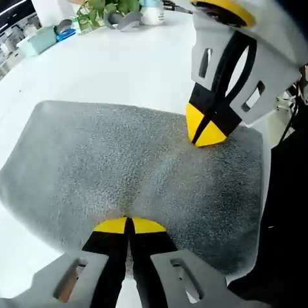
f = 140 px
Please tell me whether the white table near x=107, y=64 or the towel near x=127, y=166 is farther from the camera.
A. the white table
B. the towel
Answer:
A
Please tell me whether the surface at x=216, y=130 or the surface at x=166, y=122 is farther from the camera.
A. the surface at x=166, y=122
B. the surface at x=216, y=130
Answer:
A
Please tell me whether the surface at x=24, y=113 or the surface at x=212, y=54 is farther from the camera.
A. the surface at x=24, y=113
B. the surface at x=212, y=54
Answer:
A
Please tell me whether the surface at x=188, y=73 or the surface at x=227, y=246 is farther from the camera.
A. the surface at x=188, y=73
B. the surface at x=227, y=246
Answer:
A
